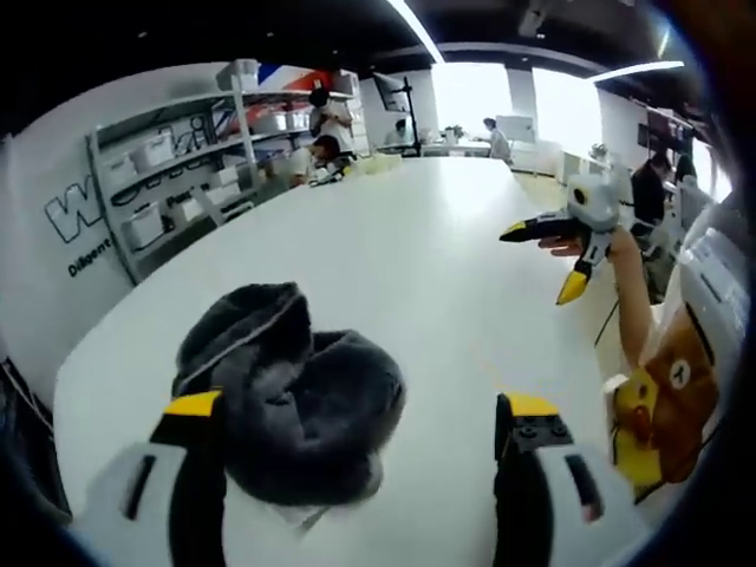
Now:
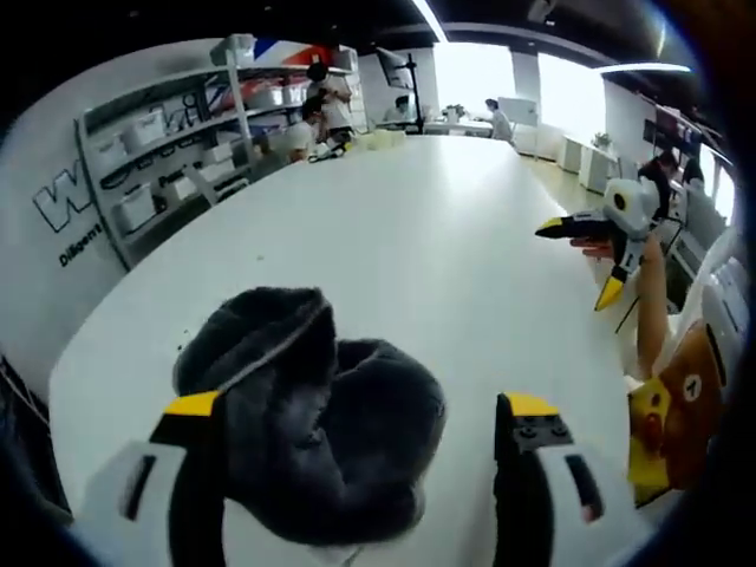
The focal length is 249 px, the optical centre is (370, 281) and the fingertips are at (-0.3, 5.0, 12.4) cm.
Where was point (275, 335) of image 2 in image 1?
[260, 319]
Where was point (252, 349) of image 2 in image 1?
[241, 329]
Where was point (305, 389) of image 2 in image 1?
[282, 363]
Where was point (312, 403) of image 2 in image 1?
[286, 372]
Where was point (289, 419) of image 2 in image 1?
[265, 382]
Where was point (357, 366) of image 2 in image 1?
[326, 349]
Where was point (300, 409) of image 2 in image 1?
[275, 375]
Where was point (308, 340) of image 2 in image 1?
[285, 324]
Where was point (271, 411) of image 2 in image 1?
[251, 376]
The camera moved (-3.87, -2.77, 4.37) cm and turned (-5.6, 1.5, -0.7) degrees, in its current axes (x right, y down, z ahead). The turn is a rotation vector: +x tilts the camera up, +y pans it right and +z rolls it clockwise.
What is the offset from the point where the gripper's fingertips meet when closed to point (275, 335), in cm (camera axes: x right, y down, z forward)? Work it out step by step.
Match in image 1: (260, 319)
Lens distortion: small
With the camera's turn undone = (260, 319) rotated by (5.6, -1.5, 0.7) degrees = (253, 293)
Parallax in y = 293 - 335 = -42 px
Pixels from centre = 293 - 281 = 12 px
Depth = (focal length * move down - pixels from centre * move ahead) / parallax = (249 * (-2.77) - 12 * 4.37) / (-42) = (-689.73 - 52.44) / (-42) = -742.17 / (-42) = 17.7 cm
Right of the camera ≈ -7.3 cm
Down from the camera ≈ 4.1 cm
Offset = (right, down, depth) - fingertips = (-7.3, 4.1, 17.7) - (-0.3, 5.0, 12.4) = (-7.0, -0.9, 5.3) cm
Would closing now pinch that exact spot? no
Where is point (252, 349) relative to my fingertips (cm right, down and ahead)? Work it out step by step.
Match in image 1: (241, 329)
Lens distortion: significant, but it mostly cancels in the depth
With the camera's turn undone = (241, 329) rotated by (5.6, -1.5, 0.7) degrees = (234, 303)
Parallax in y = 303 - 349 = -46 px
Pixels from centre = 303 - 281 = 22 px
Depth = (focal length * move down - pixels from centre * move ahead) / parallax = (249 * (-2.77) - 22 * 4.37) / (-46) = (-689.73 - 96.14) / (-46) = -785.87 / (-46) = 17.1 cm
Right of the camera ≈ -9.1 cm
Down from the camera ≈ 5.2 cm
Offset = (right, down, depth) - fingertips = (-9.1, 5.2, 17.1) - (-0.3, 5.0, 12.4) = (-8.8, 0.2, 4.7) cm
Would closing now pinch that exact spot? no
